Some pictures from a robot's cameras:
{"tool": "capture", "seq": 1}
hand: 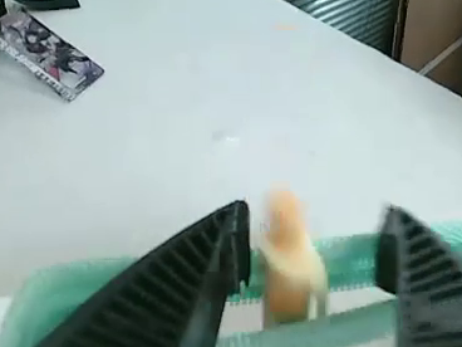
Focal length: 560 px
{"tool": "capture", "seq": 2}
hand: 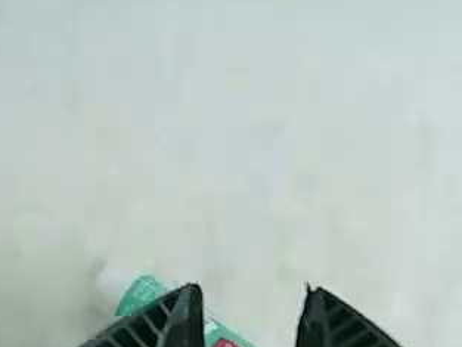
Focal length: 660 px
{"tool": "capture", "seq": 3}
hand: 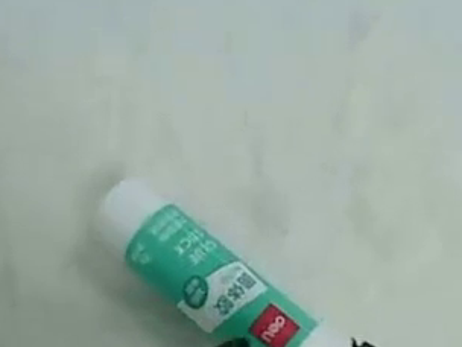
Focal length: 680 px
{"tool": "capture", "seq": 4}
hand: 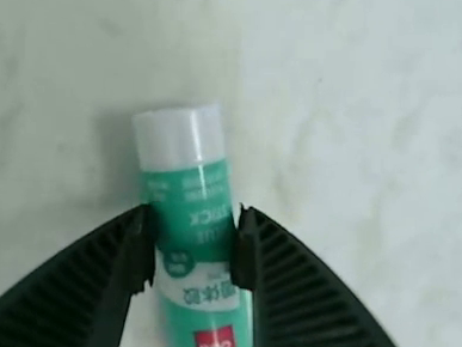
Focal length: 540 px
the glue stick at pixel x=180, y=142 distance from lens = 12.6 cm
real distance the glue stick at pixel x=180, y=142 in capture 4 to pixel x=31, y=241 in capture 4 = 5.9 cm
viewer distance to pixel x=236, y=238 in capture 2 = 29.6 cm
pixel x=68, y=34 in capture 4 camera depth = 14.1 cm
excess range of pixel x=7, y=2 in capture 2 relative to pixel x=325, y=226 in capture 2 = 6.9 cm
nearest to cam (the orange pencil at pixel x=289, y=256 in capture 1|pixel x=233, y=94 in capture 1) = The orange pencil at pixel x=289, y=256 in capture 1
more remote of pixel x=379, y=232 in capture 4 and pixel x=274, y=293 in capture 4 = Pixel x=379, y=232 in capture 4
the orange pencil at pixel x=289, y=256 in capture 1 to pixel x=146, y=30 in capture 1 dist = 46.5 cm
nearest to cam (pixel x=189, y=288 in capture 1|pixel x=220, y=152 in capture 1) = Pixel x=189, y=288 in capture 1
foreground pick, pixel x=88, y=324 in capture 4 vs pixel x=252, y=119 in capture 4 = Pixel x=88, y=324 in capture 4
